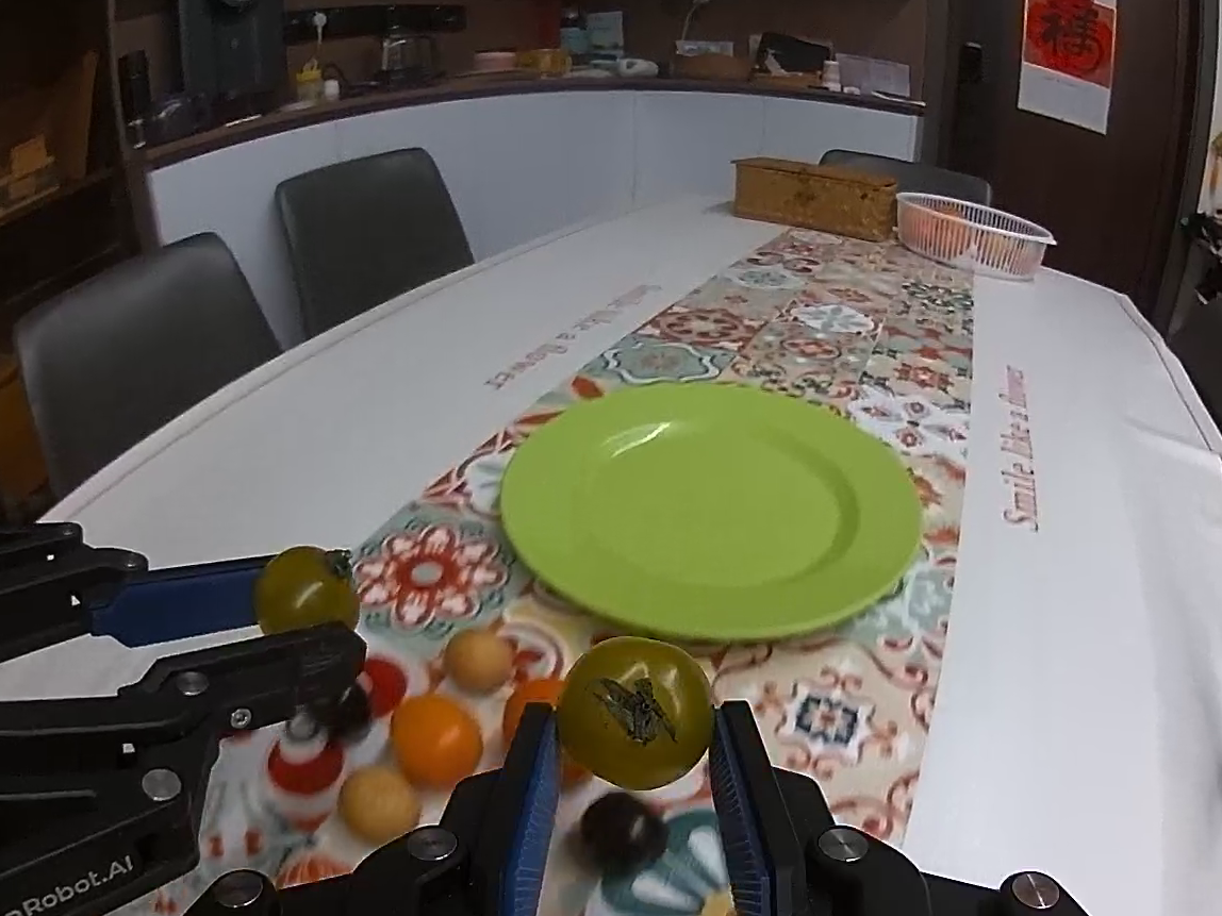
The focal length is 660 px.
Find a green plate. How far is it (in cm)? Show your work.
Pixel: (681, 509)
Endpoints: (501, 511), (920, 511)
Size in the image = 920 − 501 = 419 px
True size ≈ 21.3 cm
Distance = focal length × true size ÷ size in the image = 660 × 21.3 ÷ 419 = 33.6 cm
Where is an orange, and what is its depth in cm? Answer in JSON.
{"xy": [433, 734], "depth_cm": 21.2}
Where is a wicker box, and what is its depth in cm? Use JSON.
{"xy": [847, 201], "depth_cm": 87.0}
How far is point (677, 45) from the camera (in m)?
1.760
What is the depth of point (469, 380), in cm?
47.9
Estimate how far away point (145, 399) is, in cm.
67.8
